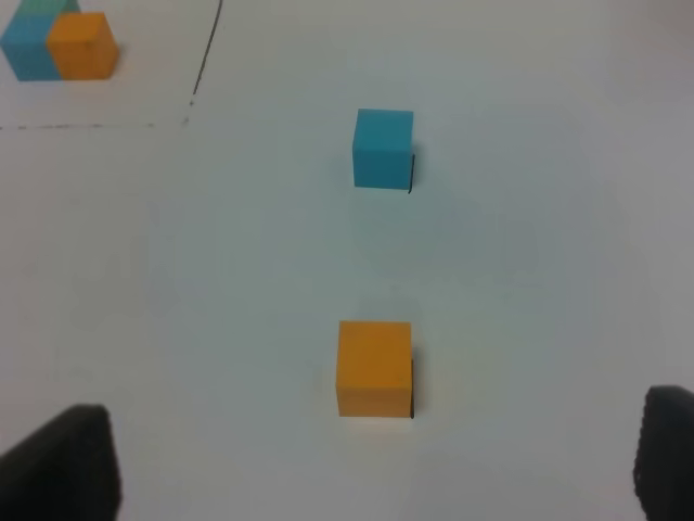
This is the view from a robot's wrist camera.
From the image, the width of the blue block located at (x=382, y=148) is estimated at 4 centimetres.
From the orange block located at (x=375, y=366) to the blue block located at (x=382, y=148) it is 17 centimetres.
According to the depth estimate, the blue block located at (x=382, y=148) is 46 centimetres from the camera.
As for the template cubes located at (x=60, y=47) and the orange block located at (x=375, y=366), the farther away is the template cubes.
